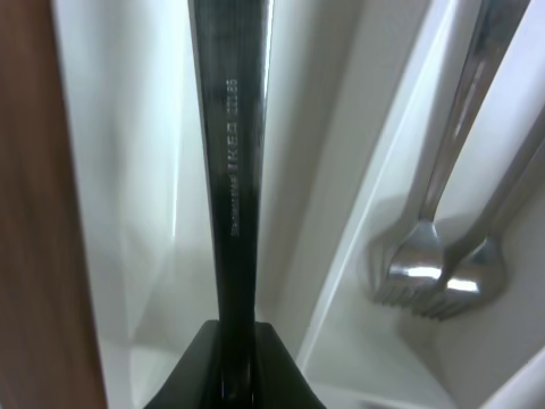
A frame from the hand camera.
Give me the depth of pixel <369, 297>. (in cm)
23.6 cm

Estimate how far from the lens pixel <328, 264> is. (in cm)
17.3 cm

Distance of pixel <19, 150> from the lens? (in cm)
20.4 cm

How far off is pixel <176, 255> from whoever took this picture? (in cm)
23.2 cm

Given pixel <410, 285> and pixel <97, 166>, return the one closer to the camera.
Pixel <97, 166>

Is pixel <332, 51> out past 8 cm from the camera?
Yes

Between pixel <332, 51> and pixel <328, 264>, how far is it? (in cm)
9.4 cm

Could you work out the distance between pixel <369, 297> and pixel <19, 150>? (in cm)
23.0 cm

